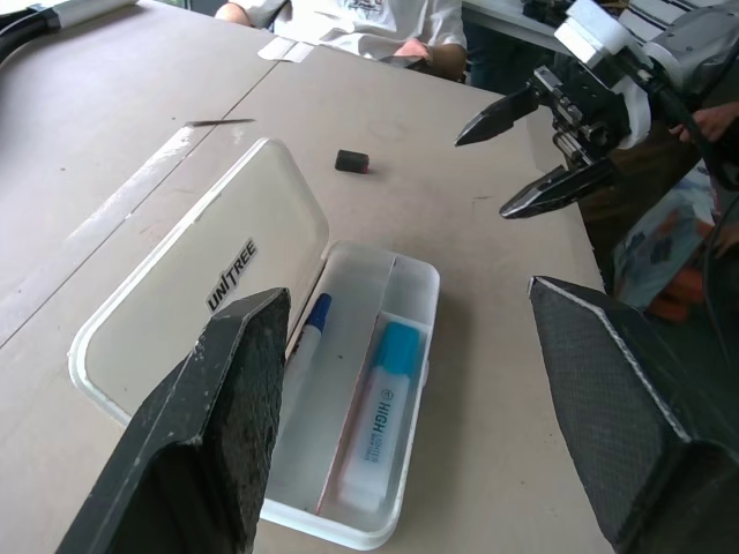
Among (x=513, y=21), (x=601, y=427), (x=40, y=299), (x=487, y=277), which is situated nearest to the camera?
(x=601, y=427)

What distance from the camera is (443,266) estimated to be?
355 millimetres

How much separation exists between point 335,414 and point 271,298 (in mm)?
162

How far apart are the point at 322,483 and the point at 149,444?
171 millimetres

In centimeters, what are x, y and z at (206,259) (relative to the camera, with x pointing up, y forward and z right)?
(0.9, 22.2, -8.0)

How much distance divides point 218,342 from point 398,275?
0.259 meters

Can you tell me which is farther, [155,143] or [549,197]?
[155,143]

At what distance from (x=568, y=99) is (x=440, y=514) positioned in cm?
25.7

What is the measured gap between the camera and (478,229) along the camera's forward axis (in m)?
0.400

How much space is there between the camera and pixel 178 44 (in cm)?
54.4

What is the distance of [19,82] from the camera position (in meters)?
0.417

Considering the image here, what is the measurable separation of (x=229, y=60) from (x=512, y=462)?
1.727 ft

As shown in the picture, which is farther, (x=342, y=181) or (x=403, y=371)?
(x=342, y=181)

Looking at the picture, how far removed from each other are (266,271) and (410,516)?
0.481 ft

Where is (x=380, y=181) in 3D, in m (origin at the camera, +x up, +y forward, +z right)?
(0.089, 0.424, 0.009)

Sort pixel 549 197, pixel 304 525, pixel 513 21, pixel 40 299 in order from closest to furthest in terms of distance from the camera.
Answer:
pixel 304 525 → pixel 40 299 → pixel 549 197 → pixel 513 21

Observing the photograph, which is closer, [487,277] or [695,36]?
[695,36]

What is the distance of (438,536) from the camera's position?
0.207 m

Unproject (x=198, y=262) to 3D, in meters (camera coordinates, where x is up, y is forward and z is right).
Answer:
(0.007, 0.217, -0.082)

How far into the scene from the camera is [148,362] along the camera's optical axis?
0.181 meters

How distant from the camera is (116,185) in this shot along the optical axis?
0.344 metres

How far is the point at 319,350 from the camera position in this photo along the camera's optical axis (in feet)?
0.884

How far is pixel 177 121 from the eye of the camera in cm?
42.4
